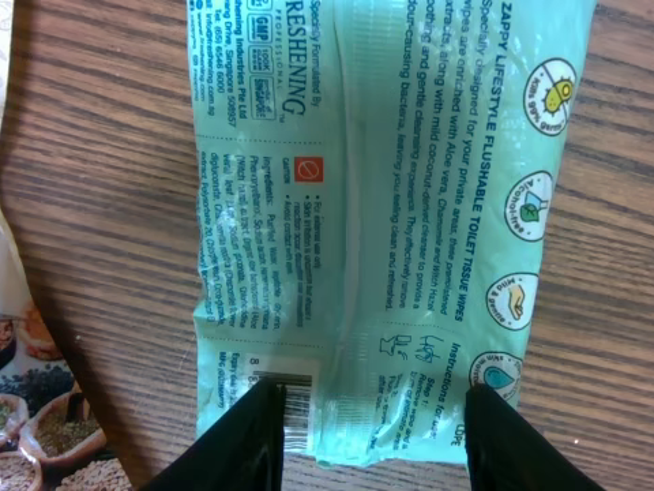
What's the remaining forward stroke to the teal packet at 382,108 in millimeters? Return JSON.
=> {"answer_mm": 6}
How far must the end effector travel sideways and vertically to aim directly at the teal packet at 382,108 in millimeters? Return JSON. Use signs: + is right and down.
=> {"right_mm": 0, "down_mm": -61}
